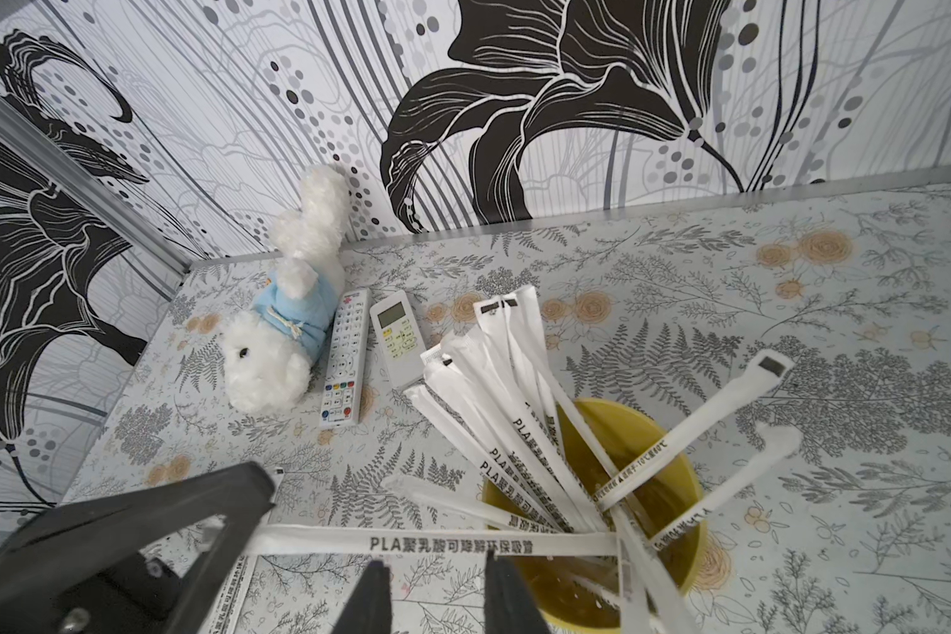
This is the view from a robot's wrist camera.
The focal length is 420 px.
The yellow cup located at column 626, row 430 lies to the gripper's right.
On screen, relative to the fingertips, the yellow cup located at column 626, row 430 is higher.
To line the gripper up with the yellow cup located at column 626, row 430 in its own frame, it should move 4.4 inches to the right and 2.8 inches down.
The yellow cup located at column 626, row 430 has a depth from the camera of 10.0 inches.
